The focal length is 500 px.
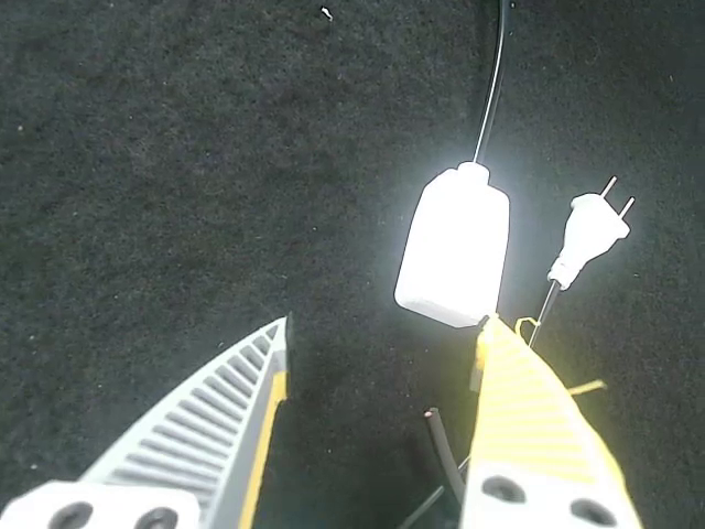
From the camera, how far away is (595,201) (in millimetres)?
209

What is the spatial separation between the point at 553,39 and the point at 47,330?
9.42 inches

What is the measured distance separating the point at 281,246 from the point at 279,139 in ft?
0.128

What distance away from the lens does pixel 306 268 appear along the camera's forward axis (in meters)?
0.167

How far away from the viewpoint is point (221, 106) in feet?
0.564

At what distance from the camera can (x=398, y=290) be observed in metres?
0.170

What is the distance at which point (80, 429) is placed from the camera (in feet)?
0.442

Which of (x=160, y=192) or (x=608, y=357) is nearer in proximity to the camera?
(x=160, y=192)

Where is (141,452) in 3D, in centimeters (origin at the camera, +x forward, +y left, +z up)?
(8.6, 3.4, -3.3)

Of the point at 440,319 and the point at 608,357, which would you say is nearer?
the point at 440,319

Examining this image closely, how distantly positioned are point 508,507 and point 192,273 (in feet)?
0.368

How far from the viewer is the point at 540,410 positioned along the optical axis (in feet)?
0.315

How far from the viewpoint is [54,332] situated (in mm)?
138

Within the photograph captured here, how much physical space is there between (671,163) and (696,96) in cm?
5.3

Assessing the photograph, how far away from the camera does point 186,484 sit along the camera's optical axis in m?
0.081

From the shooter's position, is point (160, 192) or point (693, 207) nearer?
point (160, 192)

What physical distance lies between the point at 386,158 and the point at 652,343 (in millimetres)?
136

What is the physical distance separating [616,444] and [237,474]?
0.536 feet

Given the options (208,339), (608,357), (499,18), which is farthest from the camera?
(499,18)

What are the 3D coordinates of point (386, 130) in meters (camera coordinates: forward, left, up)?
(0.192, -0.018, 0.049)

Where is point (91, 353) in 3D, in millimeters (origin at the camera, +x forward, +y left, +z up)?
(140, 69, -26)

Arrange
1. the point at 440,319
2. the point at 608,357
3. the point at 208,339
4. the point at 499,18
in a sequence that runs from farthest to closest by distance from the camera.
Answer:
the point at 499,18 > the point at 608,357 > the point at 440,319 > the point at 208,339

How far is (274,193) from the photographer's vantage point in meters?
0.170
